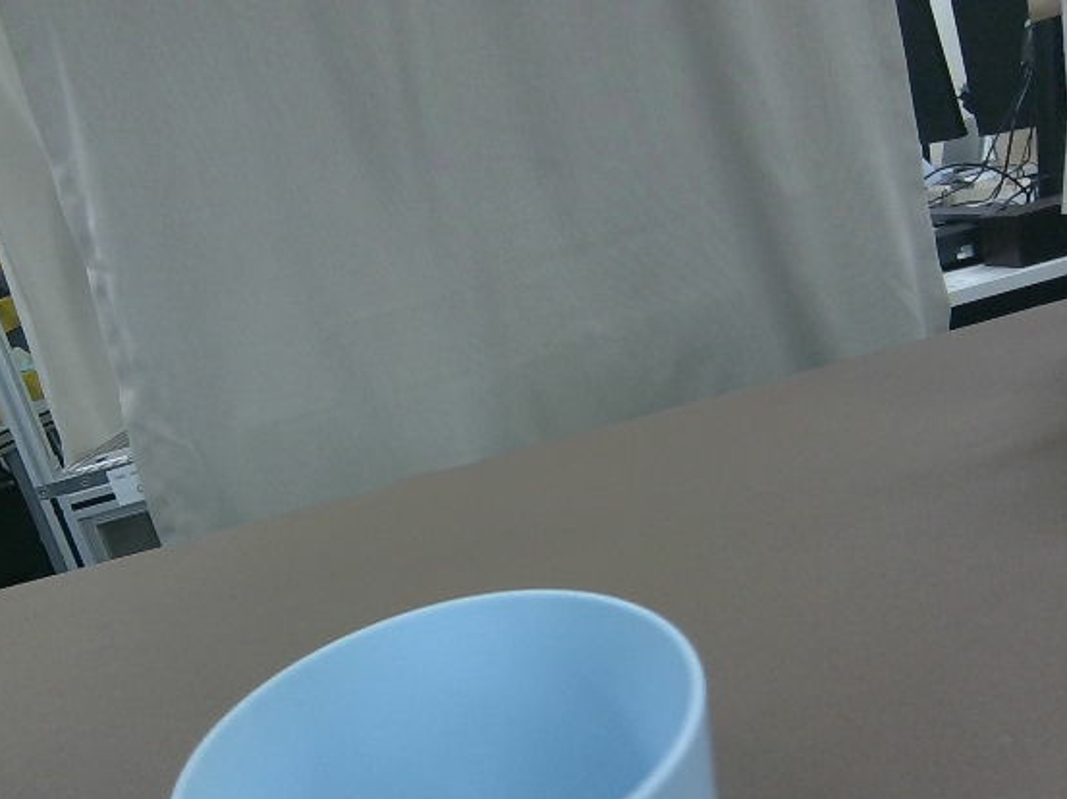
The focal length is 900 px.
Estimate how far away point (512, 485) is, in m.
0.513
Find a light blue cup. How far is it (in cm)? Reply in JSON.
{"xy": [489, 761], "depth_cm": 17.5}
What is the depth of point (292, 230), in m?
1.116
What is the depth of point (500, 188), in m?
1.114
